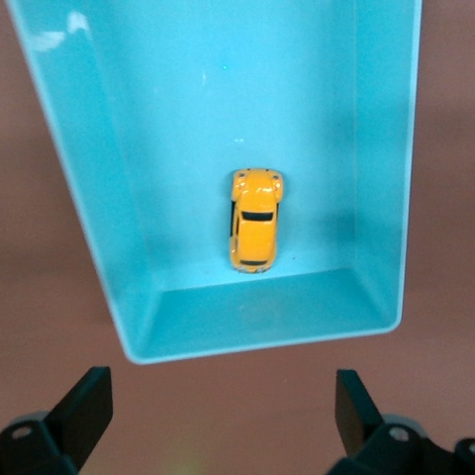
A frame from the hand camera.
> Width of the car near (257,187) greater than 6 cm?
No.
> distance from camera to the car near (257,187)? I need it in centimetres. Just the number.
35.1
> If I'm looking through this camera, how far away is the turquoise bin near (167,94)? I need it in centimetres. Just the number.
33.6
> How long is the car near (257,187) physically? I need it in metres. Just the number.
0.104
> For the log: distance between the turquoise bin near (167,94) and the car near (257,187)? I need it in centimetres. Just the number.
11.4
